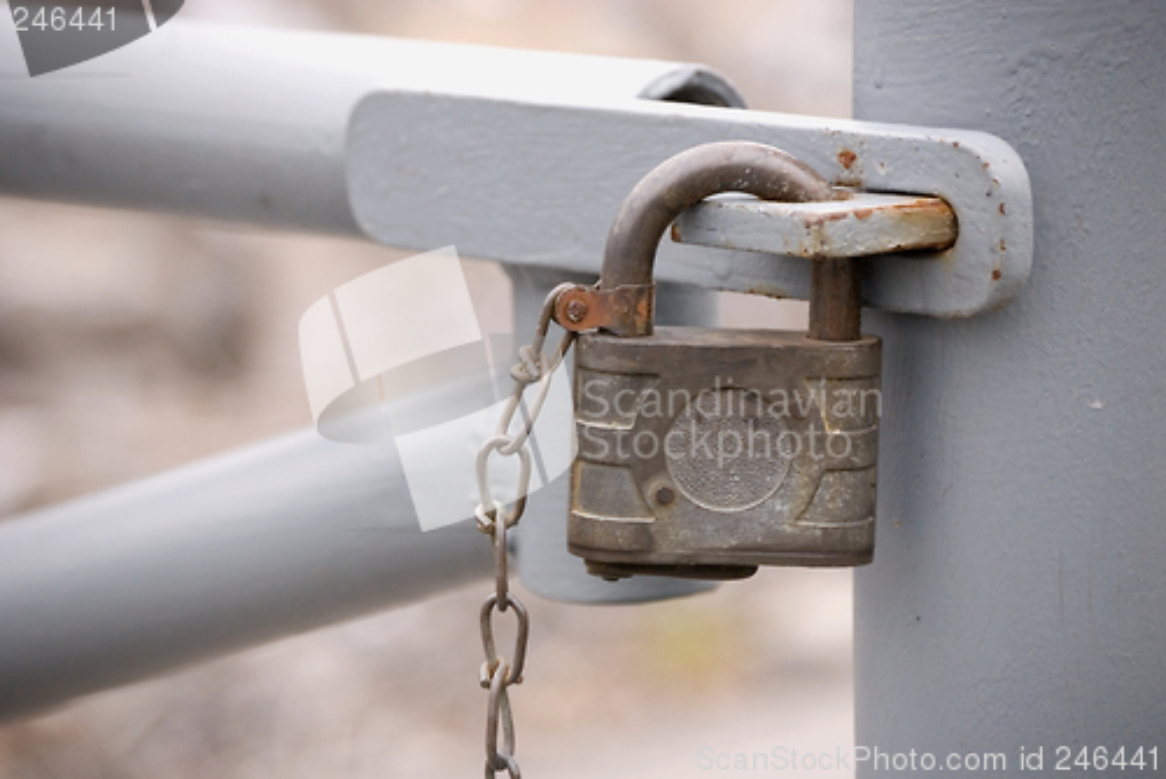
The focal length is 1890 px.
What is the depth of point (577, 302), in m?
0.321
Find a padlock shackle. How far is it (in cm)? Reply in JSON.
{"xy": [693, 190], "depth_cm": 31.6}
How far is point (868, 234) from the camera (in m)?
0.306
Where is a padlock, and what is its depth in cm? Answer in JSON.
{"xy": [719, 404], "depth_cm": 32.6}
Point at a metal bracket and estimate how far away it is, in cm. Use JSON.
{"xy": [619, 141], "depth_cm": 33.6}
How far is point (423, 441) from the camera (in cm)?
40.1
